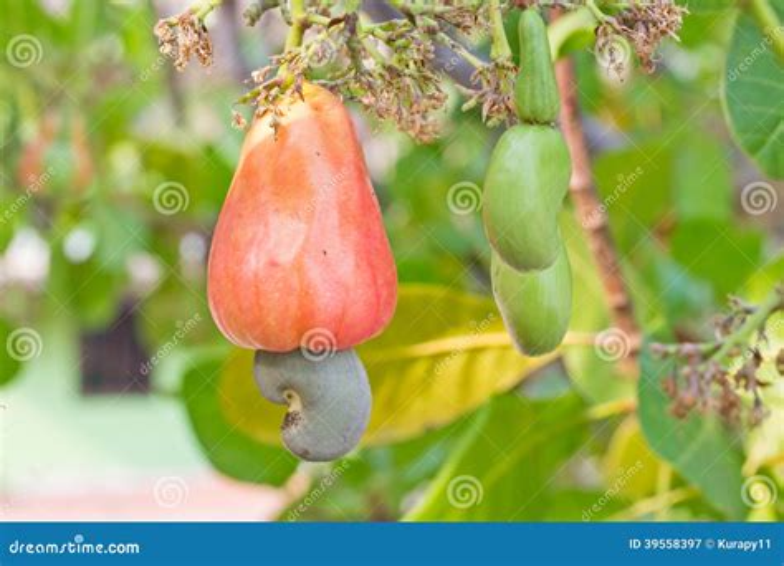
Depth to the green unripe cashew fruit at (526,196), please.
roughly 540 mm
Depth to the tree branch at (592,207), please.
roughly 808 mm
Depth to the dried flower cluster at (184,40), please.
roughly 579 mm
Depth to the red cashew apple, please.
roughly 565 mm
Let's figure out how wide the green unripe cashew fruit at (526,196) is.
roughly 20 mm
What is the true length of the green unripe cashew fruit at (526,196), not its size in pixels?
roughly 38 mm
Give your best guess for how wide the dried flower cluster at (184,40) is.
roughly 14 mm
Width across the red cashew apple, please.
roughly 47 mm
